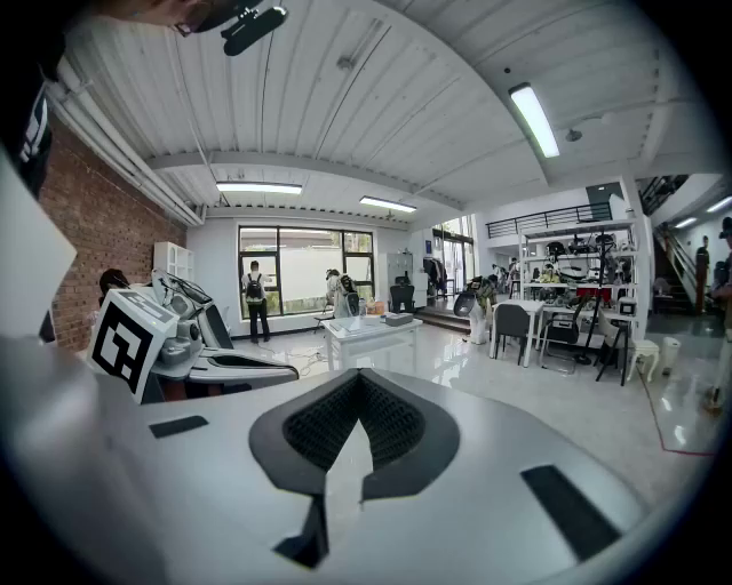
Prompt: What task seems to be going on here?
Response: No clear handling task is visible; the camera is just looking across the room with nothing obviously being picked up.

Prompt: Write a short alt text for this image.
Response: Fisheye view of a bright workshop with white furniture, a brick wall and a few people in the background.

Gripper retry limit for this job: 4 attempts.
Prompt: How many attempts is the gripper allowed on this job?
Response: The gripper is allowed 4 attempts.

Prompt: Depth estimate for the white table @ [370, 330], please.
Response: 137 cm

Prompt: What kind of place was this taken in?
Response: An indoor workshop or lab space

